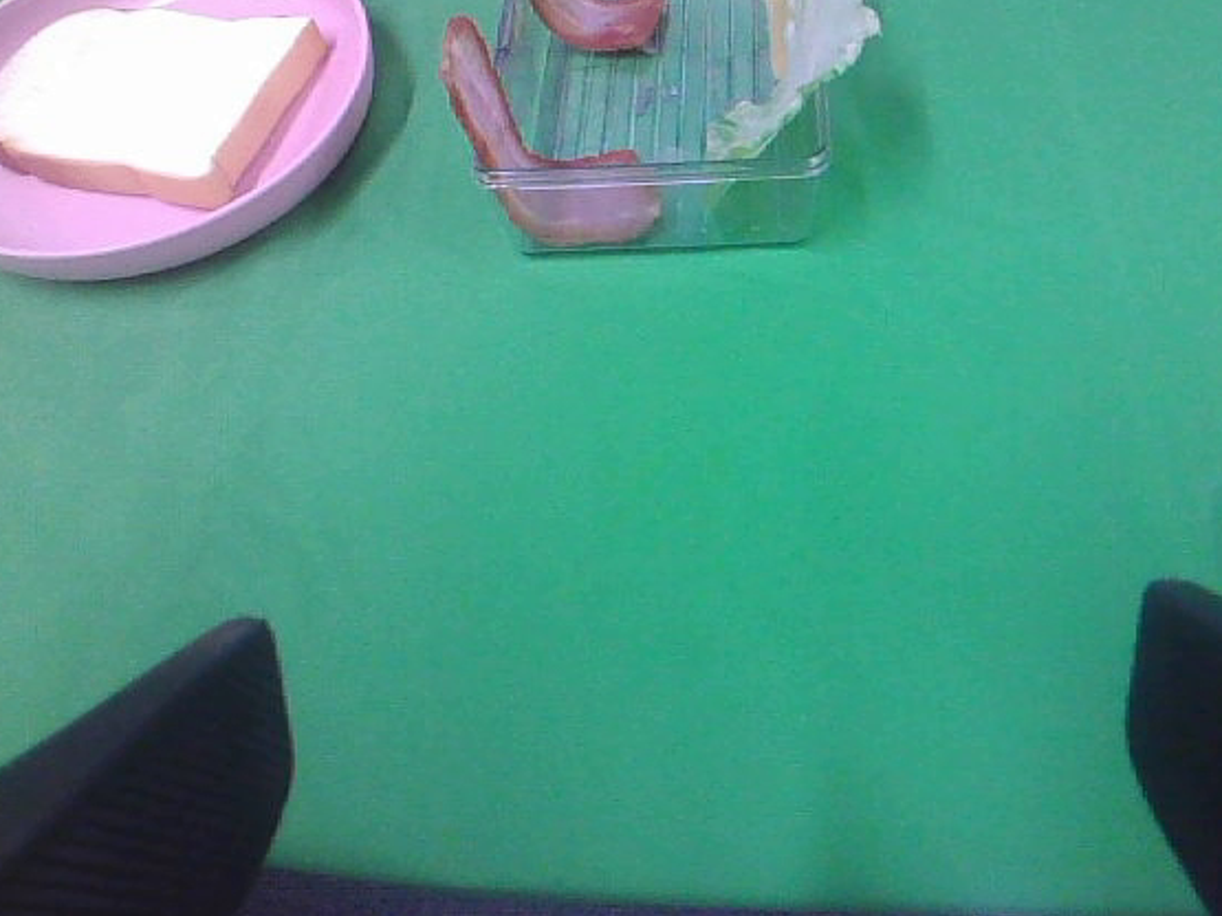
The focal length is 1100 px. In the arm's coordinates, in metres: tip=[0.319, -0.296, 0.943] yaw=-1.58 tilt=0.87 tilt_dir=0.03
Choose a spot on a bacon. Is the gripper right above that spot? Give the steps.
Bacon: at (593, 23)
Spot straight below the gripper: (700, 876)
Offset right in the picture ≈ -0.045 m
Offset up in the picture ≈ 0.365 m
Picture right, in the arm's axes = (cos(yaw), sin(yaw)) = (cos(-1.58), sin(-1.58)) = (-0.009, -1.000)
Picture up, in the arm's axes = (-sin(yaw), cos(yaw)) = (1.000, -0.009)
Move = offset right × picture right + offset up × picture up = -0.045 × (-0.009, -1.000) + 0.365 × (1.000, -0.009) = (0.365, 0.042) m
Target = tip + move = (0.319, -0.296) + (0.365, 0.042) = (0.684, -0.254) m
Distance to move = √(0.365² + 0.042²) = 0.367 m
Lined up (within 0.02 m)? 0.367 ≥ 0.02, so no
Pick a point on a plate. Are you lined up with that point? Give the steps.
Plate: at (45, 232)
Spot straight below the gripper: (700, 876)
Offset right in the picture ≈ -0.269 m
Offset up in the picture ≈ 0.252 m
Picture right, in the arm's axes = (cos(yaw), sin(yaw)) = (cos(-1.58), sin(-1.58)) = (-0.009, -1.000)
Picture up, in the arm's axes = (-sin(yaw), cos(yaw)) = (1.000, -0.009)
Move = offset right × picture right + offset up × picture up = -0.269 × (-0.009, -1.000) + 0.252 × (1.000, -0.009) = (0.254, 0.267) m
Target = tip + move = (0.319, -0.296) + (0.254, 0.267) = (0.573, -0.029) m
Distance to move = √(0.254² + 0.267²) = 0.369 m
Lined up (within 0.02 m)? 0.369 ≥ 0.02, so no
